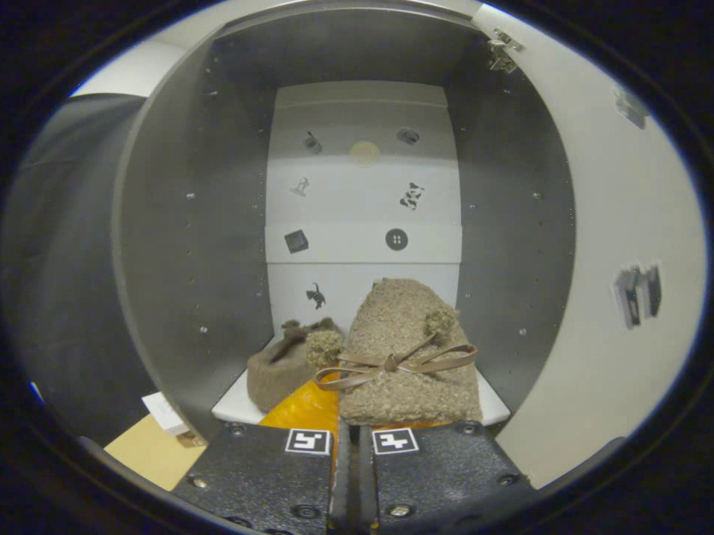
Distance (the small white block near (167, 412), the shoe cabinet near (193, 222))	54 centimeters
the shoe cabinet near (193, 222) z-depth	21 centimeters
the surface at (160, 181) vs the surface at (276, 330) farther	the surface at (276, 330)
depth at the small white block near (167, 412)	34 centimeters
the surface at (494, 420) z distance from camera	20 centimeters
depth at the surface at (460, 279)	41 centimeters
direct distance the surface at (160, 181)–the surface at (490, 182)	39 centimeters
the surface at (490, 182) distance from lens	28 centimeters
